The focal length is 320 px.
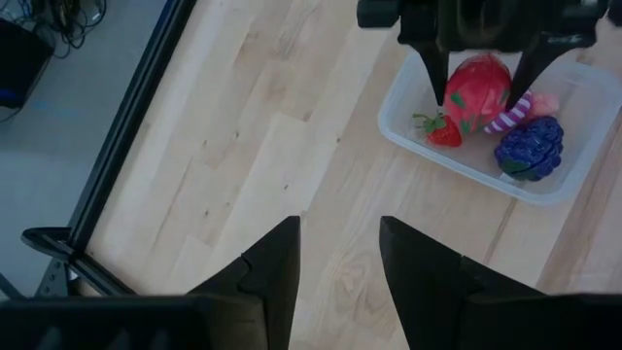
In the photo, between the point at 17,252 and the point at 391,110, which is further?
the point at 17,252

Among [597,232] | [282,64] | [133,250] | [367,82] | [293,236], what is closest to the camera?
[293,236]

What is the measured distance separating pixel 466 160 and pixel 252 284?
1.028 feet

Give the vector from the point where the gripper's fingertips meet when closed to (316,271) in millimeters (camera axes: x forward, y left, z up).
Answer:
(248, 7, -87)

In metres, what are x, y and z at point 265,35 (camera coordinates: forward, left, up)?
(0.422, 0.064, 0.192)

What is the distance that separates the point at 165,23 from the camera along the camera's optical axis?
0.455 meters

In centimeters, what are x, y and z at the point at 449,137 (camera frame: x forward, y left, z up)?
(31.1, -13.5, 4.0)

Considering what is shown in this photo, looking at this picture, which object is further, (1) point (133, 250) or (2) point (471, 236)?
(1) point (133, 250)

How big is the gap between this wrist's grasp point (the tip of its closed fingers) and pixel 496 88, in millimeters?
194

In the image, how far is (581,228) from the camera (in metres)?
0.285

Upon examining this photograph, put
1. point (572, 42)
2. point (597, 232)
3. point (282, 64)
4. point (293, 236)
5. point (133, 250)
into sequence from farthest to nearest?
point (133, 250) → point (282, 64) → point (597, 232) → point (572, 42) → point (293, 236)

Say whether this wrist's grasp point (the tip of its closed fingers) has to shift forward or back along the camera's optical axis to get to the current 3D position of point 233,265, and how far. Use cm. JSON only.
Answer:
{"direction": "back", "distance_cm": 4.0}

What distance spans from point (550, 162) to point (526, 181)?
0.036 meters

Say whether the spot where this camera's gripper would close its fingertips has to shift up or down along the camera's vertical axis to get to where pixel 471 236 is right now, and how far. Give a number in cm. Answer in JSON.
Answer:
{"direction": "down", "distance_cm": 4.0}

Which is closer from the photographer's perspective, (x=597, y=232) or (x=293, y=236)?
(x=293, y=236)

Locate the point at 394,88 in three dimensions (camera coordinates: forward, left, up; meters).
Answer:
(0.327, -0.084, 0.093)

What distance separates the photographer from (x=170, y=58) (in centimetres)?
46.9

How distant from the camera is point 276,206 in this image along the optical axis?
0.384 m

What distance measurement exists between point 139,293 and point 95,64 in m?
1.902

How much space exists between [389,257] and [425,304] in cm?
2.3

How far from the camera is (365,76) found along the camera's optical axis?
370 mm

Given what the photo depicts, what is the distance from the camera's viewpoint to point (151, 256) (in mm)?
434

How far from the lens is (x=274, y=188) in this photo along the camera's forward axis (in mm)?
388

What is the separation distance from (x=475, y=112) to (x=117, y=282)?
488mm

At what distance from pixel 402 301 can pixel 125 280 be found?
47.4 centimetres

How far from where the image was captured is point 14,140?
1.949 m

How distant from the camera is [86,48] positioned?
184.9cm
